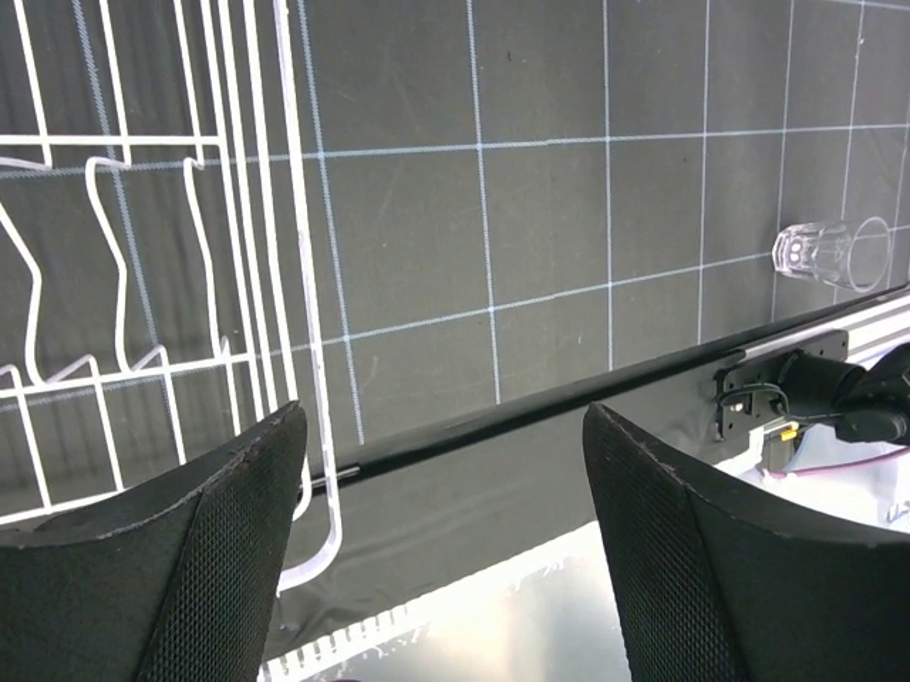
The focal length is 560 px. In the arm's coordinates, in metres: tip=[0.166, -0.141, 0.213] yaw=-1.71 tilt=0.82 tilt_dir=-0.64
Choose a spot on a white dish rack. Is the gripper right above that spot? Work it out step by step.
White dish rack: at (222, 145)
Spot straight below the gripper: (286, 319)
Offset right in the picture: about -0.029 m
Offset up in the picture: about 0.095 m
Picture right, in the arm's axes = (cos(yaw), sin(yaw)) = (cos(-1.71), sin(-1.71)) = (-0.139, -0.990)
Picture up, in the arm's axes = (-sin(yaw), cos(yaw)) = (0.990, -0.139)
Move = offset right * picture right + offset up * picture up = -0.029 * (-0.139, -0.990) + 0.095 * (0.990, -0.139) = (0.098, 0.016) m
Goal = tip + move = (0.166, -0.141) + (0.098, 0.016) = (0.264, -0.125) m
Length of the move = sqrt(0.098^2 + 0.016^2) = 0.099 m
Lined up (within 0.02 m)? 0.099 >= 0.02, so no
